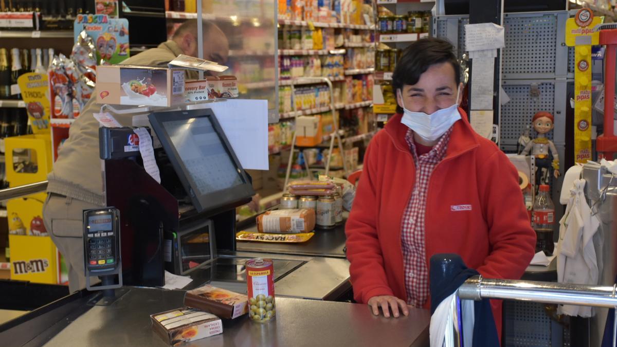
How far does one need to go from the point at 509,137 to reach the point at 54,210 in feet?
9.01

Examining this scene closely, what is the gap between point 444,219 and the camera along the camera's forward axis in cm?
220

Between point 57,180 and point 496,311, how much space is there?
2.20 metres

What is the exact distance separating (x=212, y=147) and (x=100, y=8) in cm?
299

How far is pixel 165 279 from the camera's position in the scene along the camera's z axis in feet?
8.05

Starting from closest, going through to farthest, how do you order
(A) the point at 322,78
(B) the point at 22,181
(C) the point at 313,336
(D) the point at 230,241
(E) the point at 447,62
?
(C) the point at 313,336, (E) the point at 447,62, (D) the point at 230,241, (B) the point at 22,181, (A) the point at 322,78

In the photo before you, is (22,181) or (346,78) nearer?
(22,181)

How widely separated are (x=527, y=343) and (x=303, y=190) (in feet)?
5.43

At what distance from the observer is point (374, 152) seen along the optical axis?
7.73ft

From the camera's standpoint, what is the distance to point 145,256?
239 centimetres

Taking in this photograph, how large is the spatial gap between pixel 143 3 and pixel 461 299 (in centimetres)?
464

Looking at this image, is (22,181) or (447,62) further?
(22,181)

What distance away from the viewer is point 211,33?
3.94 m

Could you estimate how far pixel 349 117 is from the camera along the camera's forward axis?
1011cm

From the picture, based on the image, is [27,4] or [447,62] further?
[27,4]

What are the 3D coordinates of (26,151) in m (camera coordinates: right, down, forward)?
(-2.19, -0.17, 5.47)

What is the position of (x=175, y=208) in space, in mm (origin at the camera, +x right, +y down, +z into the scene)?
(-452, 120, 2383)

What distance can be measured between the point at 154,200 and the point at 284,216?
3.57 feet

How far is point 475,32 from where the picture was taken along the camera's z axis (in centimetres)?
400

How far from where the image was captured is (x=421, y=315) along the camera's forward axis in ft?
6.68

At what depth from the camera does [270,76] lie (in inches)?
179

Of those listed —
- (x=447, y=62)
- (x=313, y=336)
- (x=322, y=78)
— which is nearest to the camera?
(x=313, y=336)

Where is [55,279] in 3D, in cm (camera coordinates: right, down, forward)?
(-192, 81, 535)
